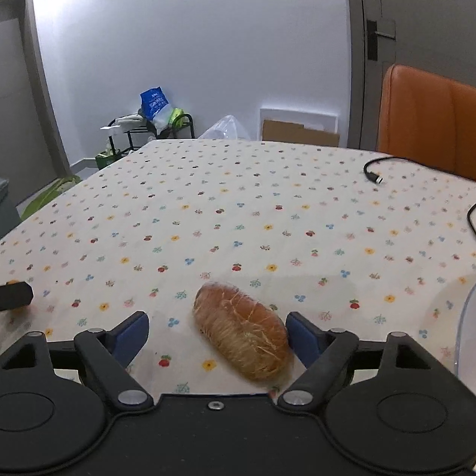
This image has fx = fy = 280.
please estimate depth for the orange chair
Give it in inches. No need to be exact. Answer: 15
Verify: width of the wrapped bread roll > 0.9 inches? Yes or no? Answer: Yes
